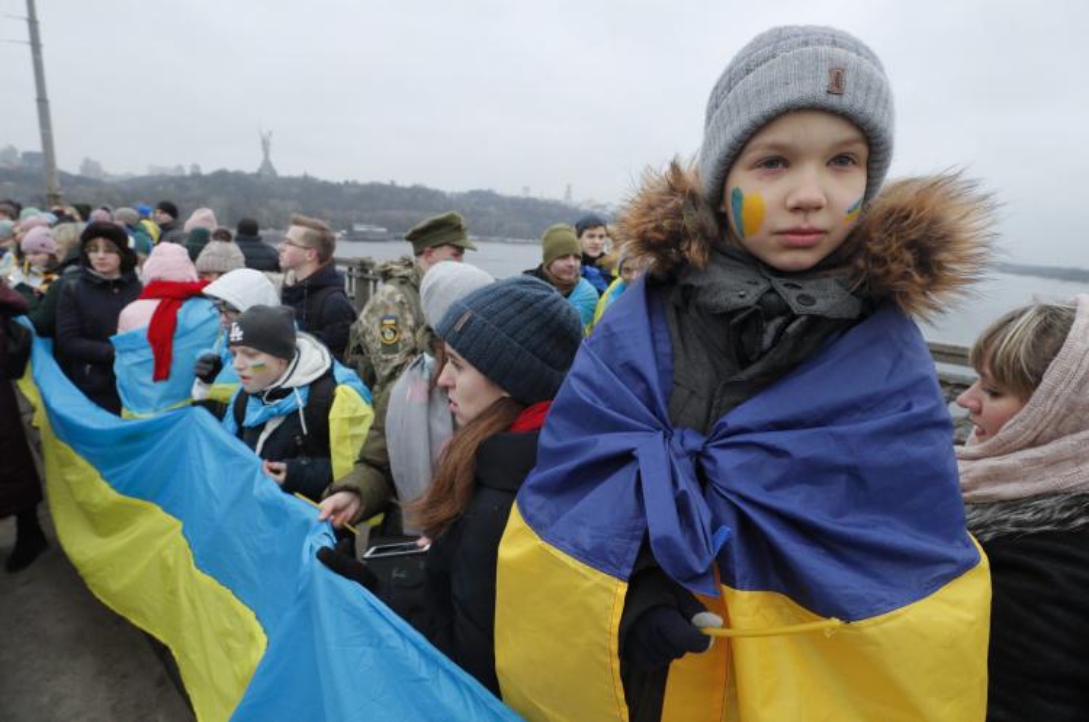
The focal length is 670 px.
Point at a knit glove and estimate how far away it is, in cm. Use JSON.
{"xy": [668, 632], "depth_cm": 70.5}
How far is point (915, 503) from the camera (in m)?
0.716
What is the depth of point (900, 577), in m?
0.694
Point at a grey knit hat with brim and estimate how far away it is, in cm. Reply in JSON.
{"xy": [796, 89], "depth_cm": 79.1}
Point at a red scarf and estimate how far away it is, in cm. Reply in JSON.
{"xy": [167, 318], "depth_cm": 234.0}
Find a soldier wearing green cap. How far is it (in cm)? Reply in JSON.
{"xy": [395, 337], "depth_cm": 215.3}
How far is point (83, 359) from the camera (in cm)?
246.3
